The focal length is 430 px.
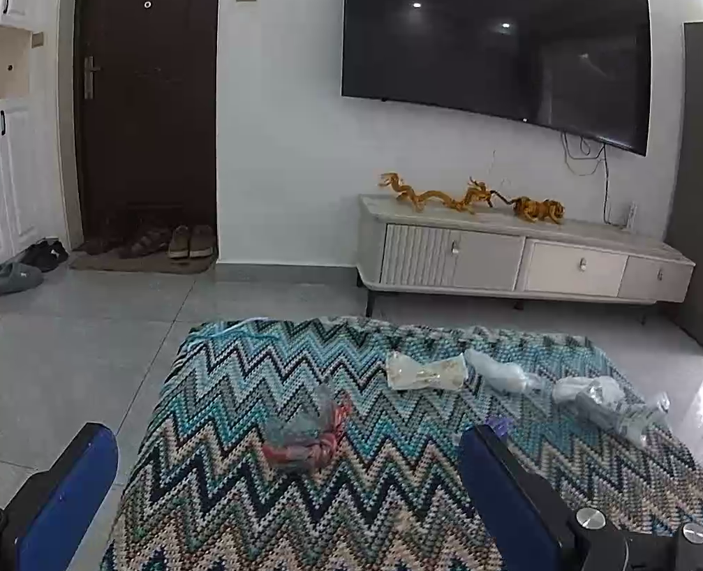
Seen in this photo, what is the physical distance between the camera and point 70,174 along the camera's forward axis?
2014 mm

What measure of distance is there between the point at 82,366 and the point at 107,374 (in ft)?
0.37

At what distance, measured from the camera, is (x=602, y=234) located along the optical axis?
1767mm

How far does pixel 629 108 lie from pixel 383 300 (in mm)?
1563

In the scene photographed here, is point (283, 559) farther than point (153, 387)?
No

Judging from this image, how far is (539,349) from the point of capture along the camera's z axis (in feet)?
1.76

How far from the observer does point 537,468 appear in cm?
35.7

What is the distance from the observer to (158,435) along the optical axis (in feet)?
1.10

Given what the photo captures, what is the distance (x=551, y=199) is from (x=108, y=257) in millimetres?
2219

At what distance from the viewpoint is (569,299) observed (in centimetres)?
174.1

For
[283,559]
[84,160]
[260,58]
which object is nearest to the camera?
[283,559]

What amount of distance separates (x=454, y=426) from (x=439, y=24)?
1578 mm

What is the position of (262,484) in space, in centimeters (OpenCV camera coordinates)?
(-6.8, 15.9, 31.1)

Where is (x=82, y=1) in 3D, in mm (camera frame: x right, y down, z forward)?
(-1456, -1691, 1707)

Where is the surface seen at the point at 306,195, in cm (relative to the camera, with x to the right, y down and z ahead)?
(-17.9, -36.8, 171.7)

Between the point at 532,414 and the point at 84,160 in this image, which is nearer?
the point at 532,414

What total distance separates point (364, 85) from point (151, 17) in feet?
4.46

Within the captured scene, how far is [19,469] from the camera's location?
2.412 feet

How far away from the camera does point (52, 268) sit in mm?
1828

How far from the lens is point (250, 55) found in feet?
4.88

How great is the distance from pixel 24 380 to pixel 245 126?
1.24 meters

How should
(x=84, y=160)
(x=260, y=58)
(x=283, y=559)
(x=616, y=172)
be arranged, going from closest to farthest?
(x=283, y=559), (x=260, y=58), (x=616, y=172), (x=84, y=160)

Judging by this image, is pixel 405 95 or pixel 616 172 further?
pixel 616 172
